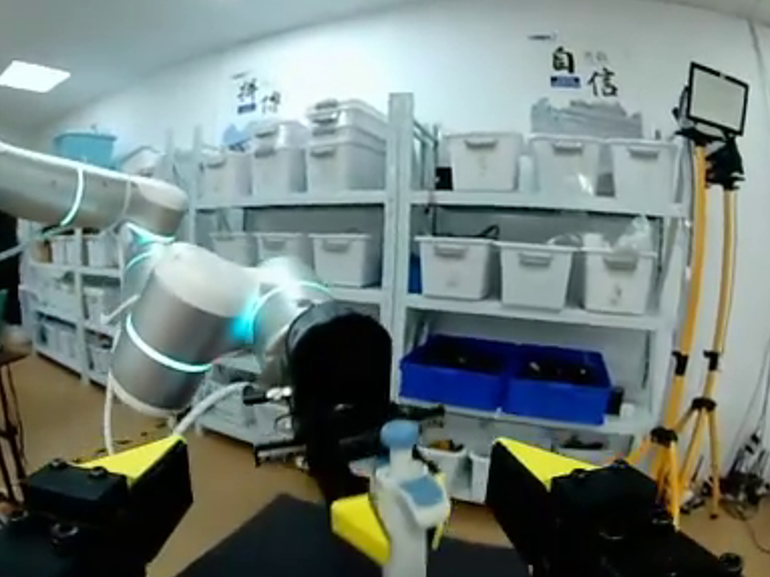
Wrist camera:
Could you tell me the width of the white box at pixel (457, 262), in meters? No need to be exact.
0.3 m
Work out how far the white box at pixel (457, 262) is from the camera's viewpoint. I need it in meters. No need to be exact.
1.5 m
